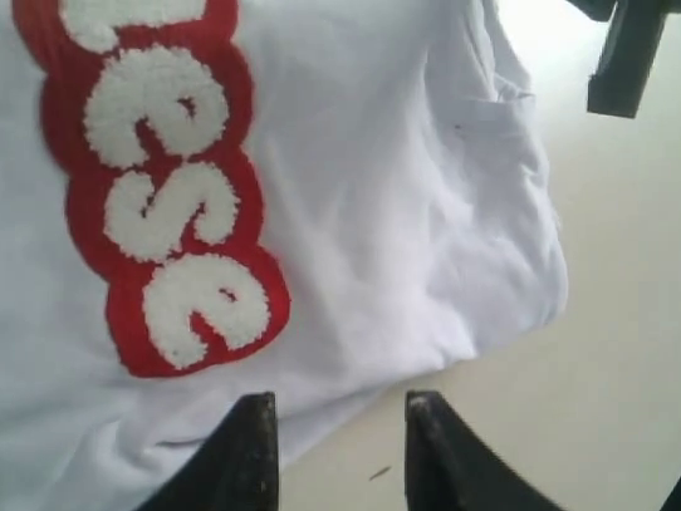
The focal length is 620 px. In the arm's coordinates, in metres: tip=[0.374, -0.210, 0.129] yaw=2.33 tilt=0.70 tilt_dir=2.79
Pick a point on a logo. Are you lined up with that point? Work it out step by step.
Logo: at (167, 214)
Where the gripper would land if it went straight down: (138, 348)
Error right in the image ≈ 0.011 m
Error up in the image ≈ 0.045 m
Image right, in the arm's axes = (cos(yaw), sin(yaw)) = (cos(2.33), sin(2.33)) = (-0.688, 0.725)
Image up, in the arm's axes = (-sin(yaw), cos(yaw)) = (-0.725, -0.688)
Move = error right · image right + error up · image up = 0.011 · (-0.688, 0.725) + 0.045 · (-0.725, -0.688) = (-0.040, -0.023) m
Target = tip + move = (0.374, -0.210) + (-0.040, -0.023) = (0.334, -0.233) m
Distance to move = √((-0.040)² + (-0.023)²) = 0.046 m
Lined up (within 0.02 m)? 0.046 ≥ 0.02, so no
